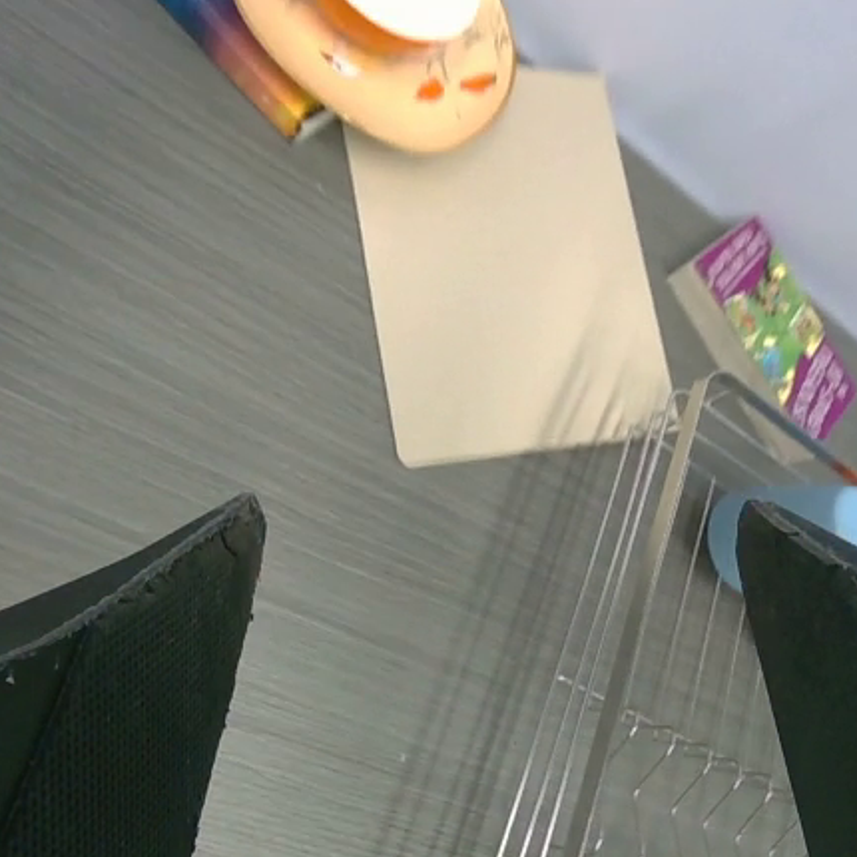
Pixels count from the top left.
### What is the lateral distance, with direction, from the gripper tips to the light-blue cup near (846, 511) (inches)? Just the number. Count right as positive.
8.6

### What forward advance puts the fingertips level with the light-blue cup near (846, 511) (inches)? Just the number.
8.1

